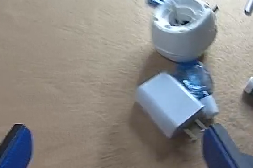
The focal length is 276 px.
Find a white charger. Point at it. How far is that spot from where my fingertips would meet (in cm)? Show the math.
Where the fingertips would meet: at (117, 126), depth: about 13.1 cm
White charger: at (169, 104), depth: about 20.9 cm
Forward = object depth - fingertip depth = 20.9 - 13.1 = 7.8 cm
Right of the fingertips: about 4.1 cm
Down from the fingertips: about 0.4 cm
Straight-line distance = sqrt(forward^2 + right^2 + down^2) = sqrt(7.8^2 + 4.1^2 + 0.4^2) = 8.8 cm
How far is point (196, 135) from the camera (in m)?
0.216
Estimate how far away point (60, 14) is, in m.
0.301
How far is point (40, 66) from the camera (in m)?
0.257
